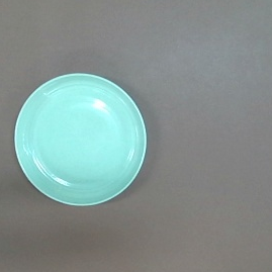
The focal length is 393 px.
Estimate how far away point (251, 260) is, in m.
0.64
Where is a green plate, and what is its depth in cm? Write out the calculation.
Position in the image: (80, 140)
Opposite edges: (14, 139), (147, 139)
Apparent size = 147 - 14 = 133 px
Real size ≈ 19.9 cm
Depth = focal length · real size / apparent size = 393 · 19.9 / 133 = 58.8 cm
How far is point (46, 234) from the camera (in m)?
0.64
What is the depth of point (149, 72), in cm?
58.9
